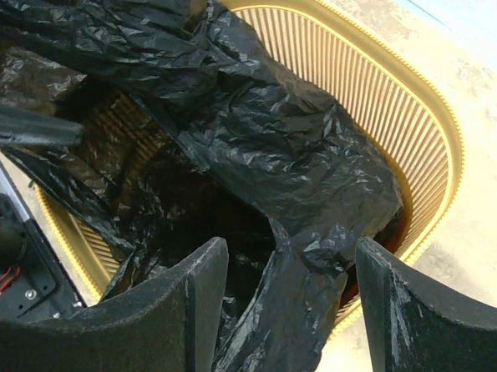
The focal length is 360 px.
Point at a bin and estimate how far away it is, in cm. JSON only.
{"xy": [321, 43], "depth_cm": 29.2}
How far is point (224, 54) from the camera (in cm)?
22.9
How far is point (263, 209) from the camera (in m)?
0.195
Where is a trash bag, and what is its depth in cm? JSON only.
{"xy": [262, 170], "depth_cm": 26.4}
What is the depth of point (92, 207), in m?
0.212
